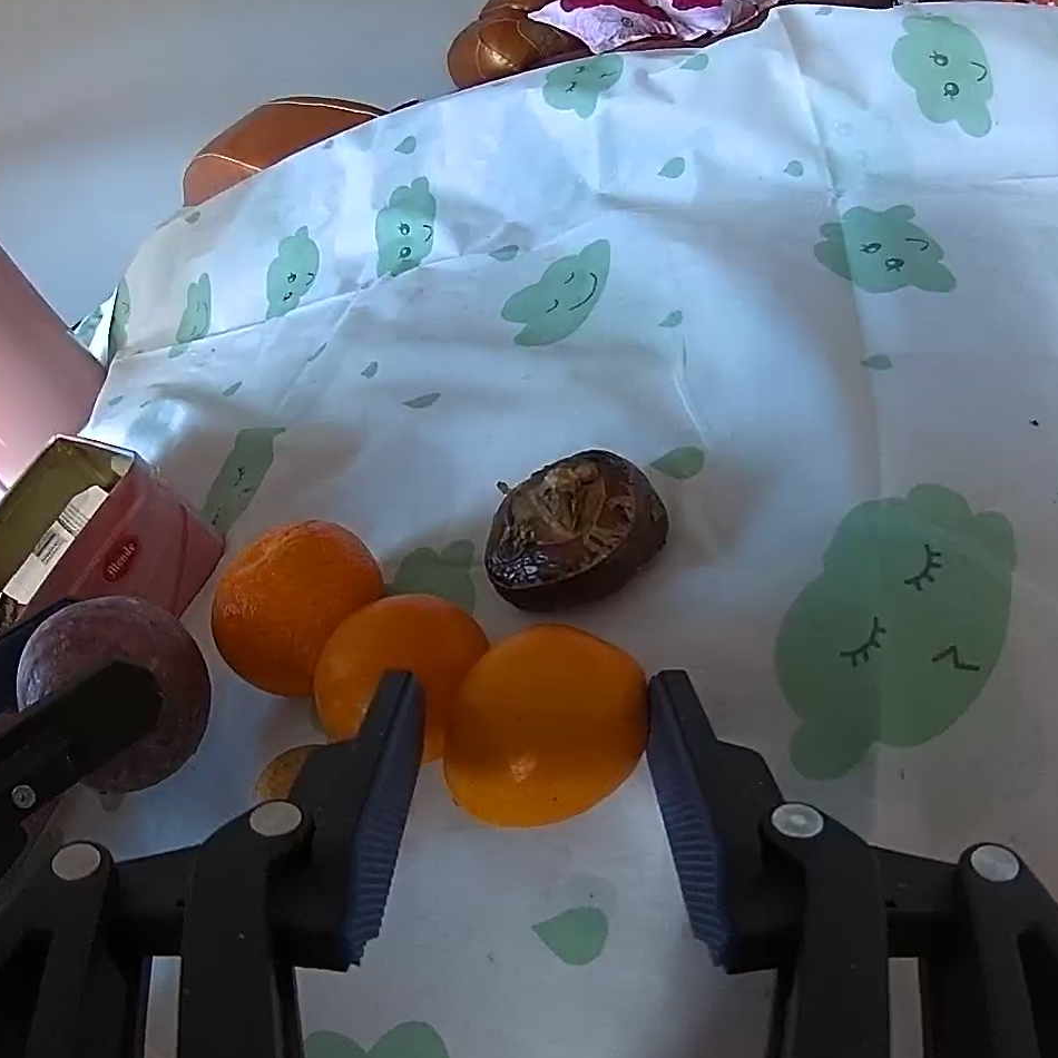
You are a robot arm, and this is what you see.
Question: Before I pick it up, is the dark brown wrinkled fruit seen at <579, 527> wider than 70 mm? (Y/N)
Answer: N.

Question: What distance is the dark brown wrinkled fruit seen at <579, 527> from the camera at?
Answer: 147 mm.

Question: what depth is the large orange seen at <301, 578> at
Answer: 151 mm.

